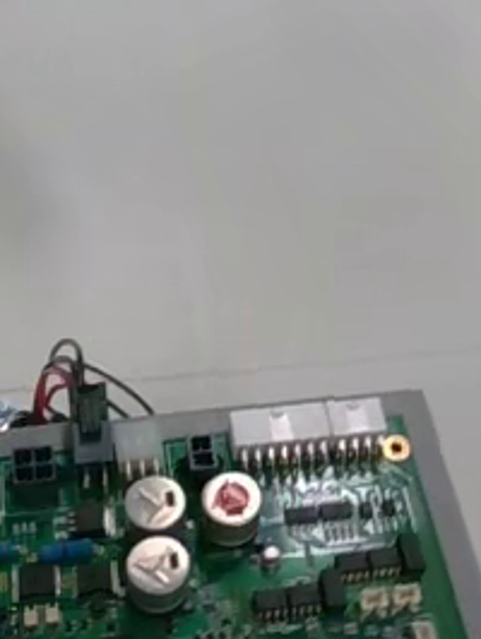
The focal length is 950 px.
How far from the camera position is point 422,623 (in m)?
0.27

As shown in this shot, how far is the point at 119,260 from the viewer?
549 millimetres

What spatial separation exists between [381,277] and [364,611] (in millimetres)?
309

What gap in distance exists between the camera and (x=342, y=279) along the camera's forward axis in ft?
1.81

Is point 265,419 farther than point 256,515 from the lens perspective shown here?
Yes

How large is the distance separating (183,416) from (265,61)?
1.439 ft

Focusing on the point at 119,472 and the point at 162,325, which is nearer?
the point at 119,472

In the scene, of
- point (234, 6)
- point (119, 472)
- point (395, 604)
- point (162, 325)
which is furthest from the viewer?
point (234, 6)

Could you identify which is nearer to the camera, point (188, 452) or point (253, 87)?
point (188, 452)

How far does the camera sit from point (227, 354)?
19.98 inches

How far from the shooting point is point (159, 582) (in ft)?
0.84

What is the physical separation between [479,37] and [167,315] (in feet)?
1.20

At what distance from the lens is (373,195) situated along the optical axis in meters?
0.60

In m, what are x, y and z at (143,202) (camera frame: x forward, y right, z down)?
(0.584, -0.058, -0.068)

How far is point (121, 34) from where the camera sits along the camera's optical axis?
2.290 feet

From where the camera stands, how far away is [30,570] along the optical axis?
272 mm

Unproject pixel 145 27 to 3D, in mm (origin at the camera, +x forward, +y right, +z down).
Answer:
(706, -67, -205)

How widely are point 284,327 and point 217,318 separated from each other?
0.04 meters

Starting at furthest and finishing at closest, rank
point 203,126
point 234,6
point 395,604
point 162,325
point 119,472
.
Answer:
point 234,6 → point 203,126 → point 162,325 → point 119,472 → point 395,604

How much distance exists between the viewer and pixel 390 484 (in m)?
0.30

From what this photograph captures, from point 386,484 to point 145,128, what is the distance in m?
0.39

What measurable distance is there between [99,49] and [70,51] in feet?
0.07

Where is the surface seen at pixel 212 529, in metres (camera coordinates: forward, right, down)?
(0.274, -0.008, 0.062)
